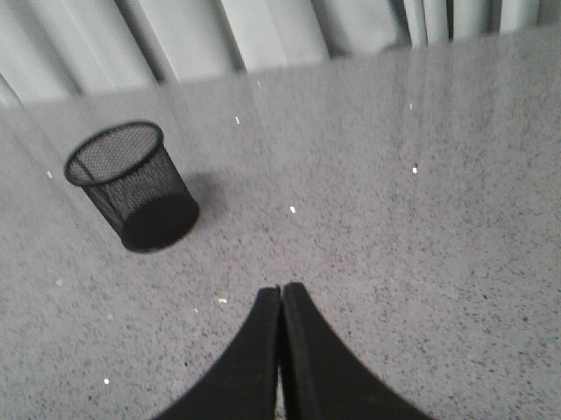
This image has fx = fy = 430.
Measure the straight-line distance from the surface at x=1, y=353 to the surface at x=64, y=325. Round it. It's about 6 centimeters.
From the camera, how far is the surface at x=15, y=143? Round it. About 65 centimeters.
What is the distance between the surface at x=502, y=344 and the surface at x=259, y=267, measured point to point? Round it. Straight line: 19 centimeters.
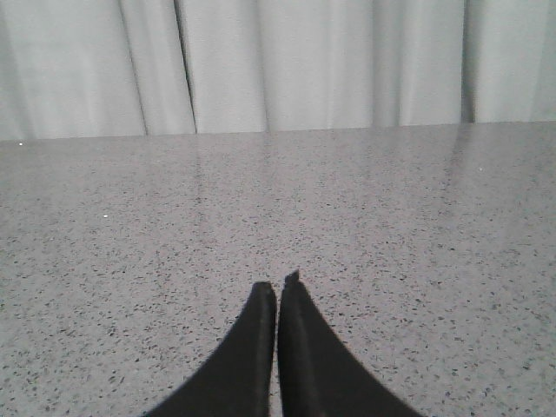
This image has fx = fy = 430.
Measure the straight-line distance from the surface at x=268, y=389 to the surface at x=419, y=391. Round it. It's about 16 centimeters.
From the camera, how far is the surface at x=419, y=391? Round it. About 20 centimeters.
What is the distance between the surface at x=260, y=182 and the surface at x=398, y=245, measured point to point? Round it. Straight line: 18 centimeters.
